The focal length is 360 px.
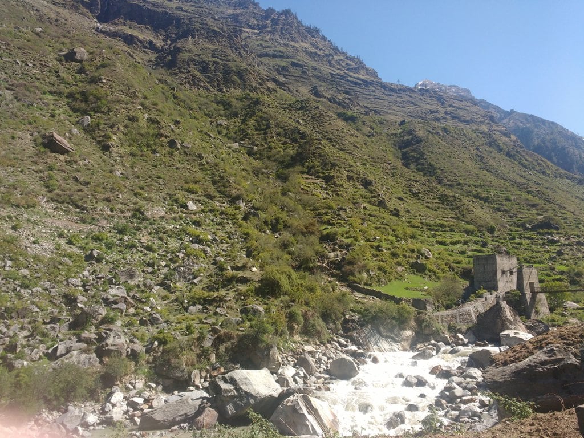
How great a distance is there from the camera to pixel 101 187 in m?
26.5

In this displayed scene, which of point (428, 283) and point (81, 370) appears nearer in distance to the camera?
point (81, 370)

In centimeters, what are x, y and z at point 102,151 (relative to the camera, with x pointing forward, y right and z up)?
(3139, -1652, 589)

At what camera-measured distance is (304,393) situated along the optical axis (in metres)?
14.4

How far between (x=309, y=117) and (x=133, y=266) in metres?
62.8

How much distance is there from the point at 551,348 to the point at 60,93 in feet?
143

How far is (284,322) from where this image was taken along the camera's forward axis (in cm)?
1927

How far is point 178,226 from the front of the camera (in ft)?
88.3

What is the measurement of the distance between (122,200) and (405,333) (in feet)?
70.9

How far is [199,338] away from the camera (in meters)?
16.0

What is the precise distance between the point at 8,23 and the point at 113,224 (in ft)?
140

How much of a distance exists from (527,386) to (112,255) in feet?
66.3

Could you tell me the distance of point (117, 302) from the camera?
1700 cm

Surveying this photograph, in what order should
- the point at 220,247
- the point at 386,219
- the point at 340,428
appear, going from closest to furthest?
the point at 340,428, the point at 220,247, the point at 386,219

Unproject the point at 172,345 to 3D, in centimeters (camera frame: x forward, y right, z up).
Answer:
(1482, -491, -522)

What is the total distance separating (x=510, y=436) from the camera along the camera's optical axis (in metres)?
7.70

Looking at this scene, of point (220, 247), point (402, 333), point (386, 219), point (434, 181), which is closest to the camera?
point (402, 333)

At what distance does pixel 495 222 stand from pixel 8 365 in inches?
2319

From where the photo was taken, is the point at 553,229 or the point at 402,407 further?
the point at 553,229

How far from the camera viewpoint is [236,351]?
16266 mm

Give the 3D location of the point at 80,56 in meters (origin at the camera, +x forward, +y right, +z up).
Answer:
(44.94, -26.42, 20.30)

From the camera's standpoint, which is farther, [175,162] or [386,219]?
[386,219]

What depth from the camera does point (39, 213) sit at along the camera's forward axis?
20.9 m
